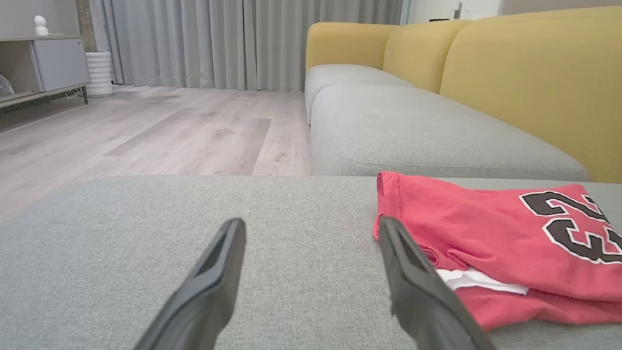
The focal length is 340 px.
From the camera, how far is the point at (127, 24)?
It's about 3.38 meters away.

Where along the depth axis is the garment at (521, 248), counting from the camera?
Maybe 0.27 meters.

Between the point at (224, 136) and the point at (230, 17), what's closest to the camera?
I'd say the point at (224, 136).

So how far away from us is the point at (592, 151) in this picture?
0.75 meters or so.

